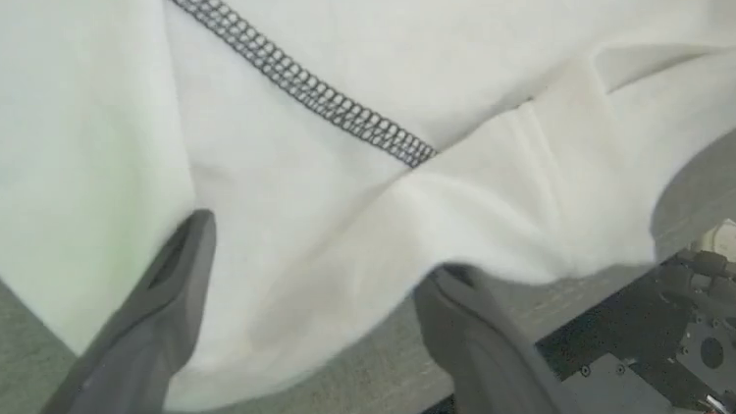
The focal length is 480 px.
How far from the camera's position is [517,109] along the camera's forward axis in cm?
16.6

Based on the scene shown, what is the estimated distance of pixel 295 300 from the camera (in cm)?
12.8

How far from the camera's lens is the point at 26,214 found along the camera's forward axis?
10.8 cm

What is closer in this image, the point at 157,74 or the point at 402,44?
the point at 157,74

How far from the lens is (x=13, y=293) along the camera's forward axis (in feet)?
0.347

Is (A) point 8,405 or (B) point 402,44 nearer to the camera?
(A) point 8,405

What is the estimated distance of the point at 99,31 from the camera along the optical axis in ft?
0.358

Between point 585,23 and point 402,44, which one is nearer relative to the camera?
point 402,44

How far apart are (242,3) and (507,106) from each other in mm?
93

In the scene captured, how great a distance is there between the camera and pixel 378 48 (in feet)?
0.493

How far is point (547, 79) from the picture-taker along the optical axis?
0.178m

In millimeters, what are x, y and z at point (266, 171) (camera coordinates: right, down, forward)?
(-29, -10, 133)

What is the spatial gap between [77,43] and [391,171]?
93 mm

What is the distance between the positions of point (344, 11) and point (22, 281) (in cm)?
11.5

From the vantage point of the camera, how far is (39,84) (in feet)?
0.356

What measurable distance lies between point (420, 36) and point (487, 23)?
2.7 cm

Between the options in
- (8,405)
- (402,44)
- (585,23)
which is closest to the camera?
(8,405)

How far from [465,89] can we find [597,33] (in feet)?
0.199

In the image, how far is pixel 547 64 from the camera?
178 millimetres

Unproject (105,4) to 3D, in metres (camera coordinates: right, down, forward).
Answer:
(-0.064, -0.050, 0.109)

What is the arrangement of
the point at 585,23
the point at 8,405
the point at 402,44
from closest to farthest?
the point at 8,405 → the point at 402,44 → the point at 585,23

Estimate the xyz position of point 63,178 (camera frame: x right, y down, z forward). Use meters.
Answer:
(-0.075, -0.007, 0.109)

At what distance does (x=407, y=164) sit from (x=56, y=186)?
3.89 inches
